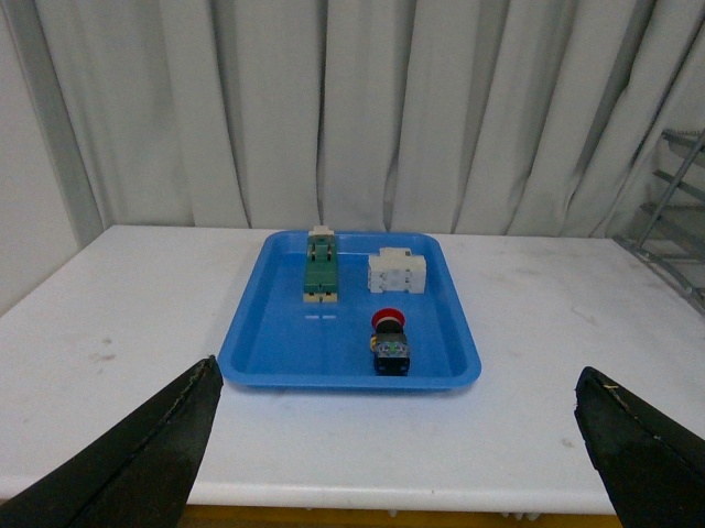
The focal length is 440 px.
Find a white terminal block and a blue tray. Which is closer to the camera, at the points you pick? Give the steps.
White terminal block: at (394, 270), depth ≈ 58.0 cm
Blue tray: at (284, 341), depth ≈ 50.7 cm
Compare the depths: 50.7 < 58.0
Answer: blue tray
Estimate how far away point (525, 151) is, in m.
0.671
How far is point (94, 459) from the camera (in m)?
0.067
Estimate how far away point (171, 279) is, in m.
0.615
